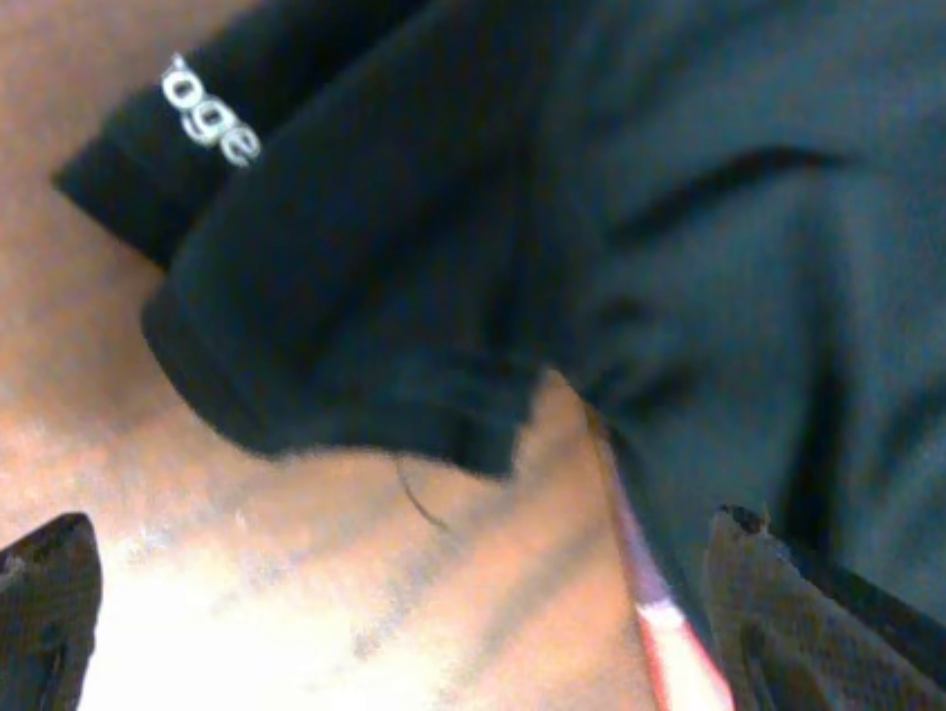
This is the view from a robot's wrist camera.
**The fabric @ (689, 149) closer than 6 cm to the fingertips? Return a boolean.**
False

